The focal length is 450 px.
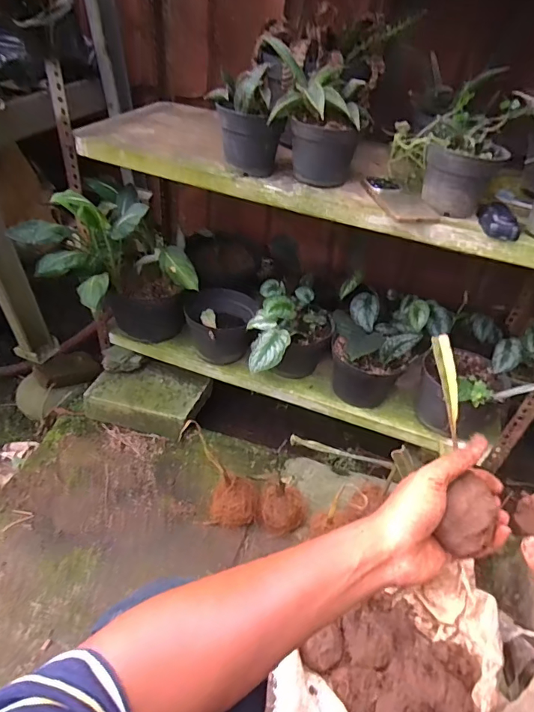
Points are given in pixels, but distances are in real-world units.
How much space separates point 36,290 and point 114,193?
15.44 inches

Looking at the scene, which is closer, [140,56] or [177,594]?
[177,594]

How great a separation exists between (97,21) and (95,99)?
0.169 m

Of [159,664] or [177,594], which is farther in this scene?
[177,594]

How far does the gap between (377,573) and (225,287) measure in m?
1.037

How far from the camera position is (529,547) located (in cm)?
35.8

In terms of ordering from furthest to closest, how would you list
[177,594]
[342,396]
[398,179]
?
[342,396]
[398,179]
[177,594]

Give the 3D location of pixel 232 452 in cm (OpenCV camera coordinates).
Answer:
(-8.5, 23.7, 108.6)

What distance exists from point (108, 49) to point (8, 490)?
1125 mm

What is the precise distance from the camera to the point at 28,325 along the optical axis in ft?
3.857

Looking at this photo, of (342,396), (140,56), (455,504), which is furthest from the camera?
(140,56)

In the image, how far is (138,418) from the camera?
1076 millimetres

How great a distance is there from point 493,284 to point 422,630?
0.811 metres

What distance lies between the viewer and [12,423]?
115.9cm

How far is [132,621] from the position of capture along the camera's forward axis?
310mm

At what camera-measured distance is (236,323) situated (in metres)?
1.268

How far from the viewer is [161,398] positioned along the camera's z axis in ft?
3.622

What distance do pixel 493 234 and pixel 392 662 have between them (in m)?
0.699

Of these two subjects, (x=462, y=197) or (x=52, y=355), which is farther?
(x=52, y=355)

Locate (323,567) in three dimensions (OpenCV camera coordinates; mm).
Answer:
(44, 167, 346)

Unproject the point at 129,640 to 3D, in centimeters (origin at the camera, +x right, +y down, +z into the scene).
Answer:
(-9.4, 19.6, 30.0)

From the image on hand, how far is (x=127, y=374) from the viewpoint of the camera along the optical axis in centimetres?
113.9

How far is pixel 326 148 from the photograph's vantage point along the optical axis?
2.439 feet
